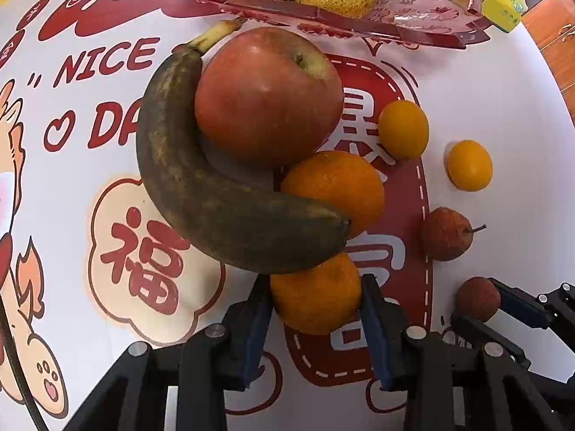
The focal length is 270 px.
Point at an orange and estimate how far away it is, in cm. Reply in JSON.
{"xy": [340, 180], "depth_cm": 10.3}
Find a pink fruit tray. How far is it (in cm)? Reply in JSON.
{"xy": [427, 6], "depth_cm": 15.8}
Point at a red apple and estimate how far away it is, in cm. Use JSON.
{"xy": [268, 96], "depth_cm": 9.1}
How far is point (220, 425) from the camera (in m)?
0.04
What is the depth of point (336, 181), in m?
0.10
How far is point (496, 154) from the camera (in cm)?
19.1
